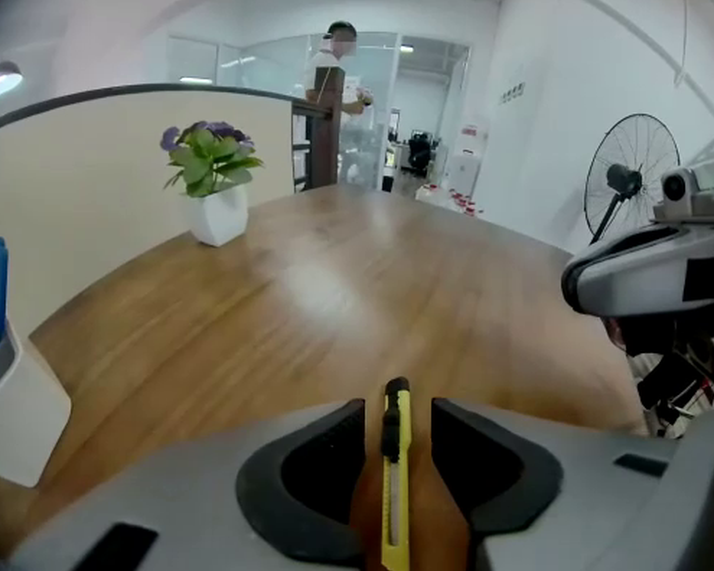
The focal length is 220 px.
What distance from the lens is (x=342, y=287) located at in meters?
0.207

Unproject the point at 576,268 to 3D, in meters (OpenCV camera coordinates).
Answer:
(0.102, -0.009, 0.071)

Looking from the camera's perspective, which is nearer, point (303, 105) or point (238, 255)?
point (238, 255)

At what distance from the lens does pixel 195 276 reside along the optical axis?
0.217 metres

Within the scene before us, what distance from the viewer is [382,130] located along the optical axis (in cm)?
273.2

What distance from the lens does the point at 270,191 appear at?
0.769m

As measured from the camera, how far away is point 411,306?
18.8 cm

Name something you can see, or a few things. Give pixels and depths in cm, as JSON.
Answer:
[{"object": "yellow knife", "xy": [394, 479], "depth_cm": 7.9}]

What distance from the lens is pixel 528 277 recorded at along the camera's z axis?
23.5 centimetres

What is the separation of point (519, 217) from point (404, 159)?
3024 mm

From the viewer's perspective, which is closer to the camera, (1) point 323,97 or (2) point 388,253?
(2) point 388,253

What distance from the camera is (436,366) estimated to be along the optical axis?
13.8 cm

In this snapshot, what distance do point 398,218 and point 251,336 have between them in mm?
301

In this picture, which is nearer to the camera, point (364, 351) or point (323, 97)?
point (364, 351)

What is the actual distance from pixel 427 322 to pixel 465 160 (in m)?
2.374

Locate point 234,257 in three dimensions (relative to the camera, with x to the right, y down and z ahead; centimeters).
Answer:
(-14.5, -3.3, 24.7)

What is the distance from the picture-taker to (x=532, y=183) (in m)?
0.980

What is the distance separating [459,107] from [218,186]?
3.431m
